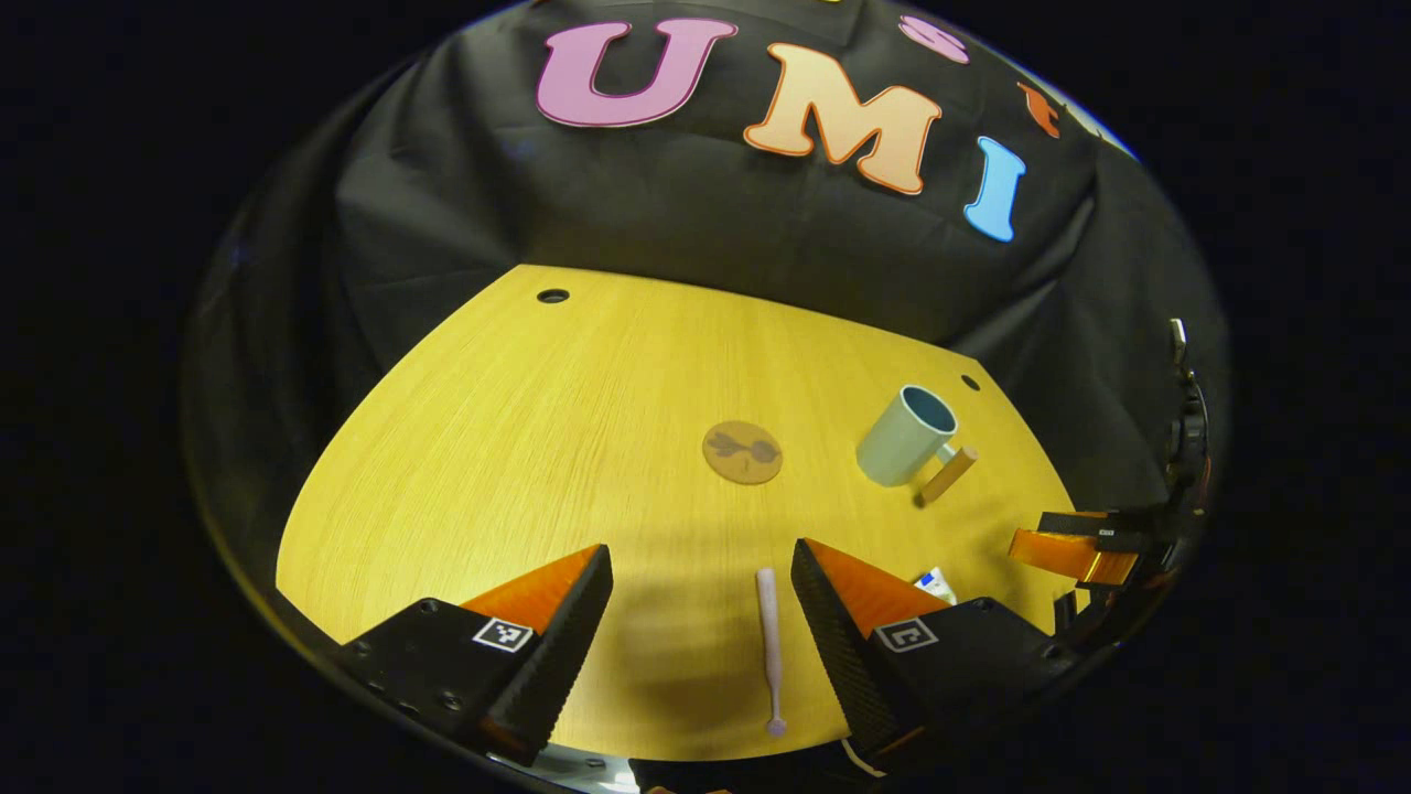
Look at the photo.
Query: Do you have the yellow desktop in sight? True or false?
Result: true
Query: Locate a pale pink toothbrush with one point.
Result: 769,645
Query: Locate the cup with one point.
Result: 905,433
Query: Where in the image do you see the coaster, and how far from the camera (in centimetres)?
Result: 742,451, 33.9 cm
